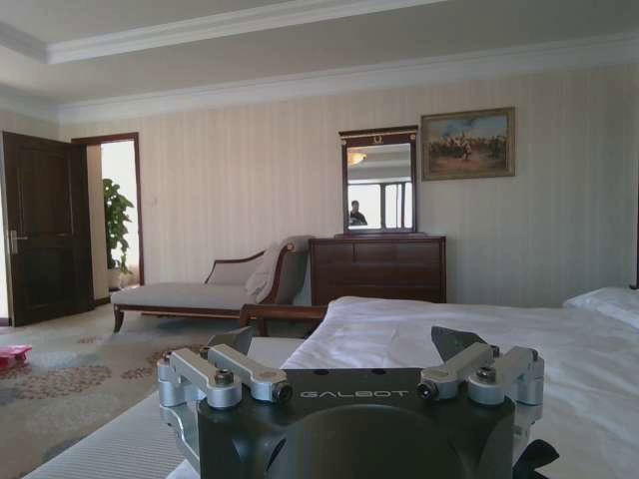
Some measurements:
**Question:** How far into the scene is pixel [377, 47], counting from the camera in metres?
**Answer:** 3.30

**Question:** need distance pixel [377, 47] to pixel [59, 190]
Answer in metres.
**Answer:** 3.69

**Question:** Along the viewing direction, how far away is pixel [585, 186] in metres?
**Answer:** 3.31

**Question:** dist pixel [585, 186] to pixel [138, 306] in metres?
**Answer:** 4.12

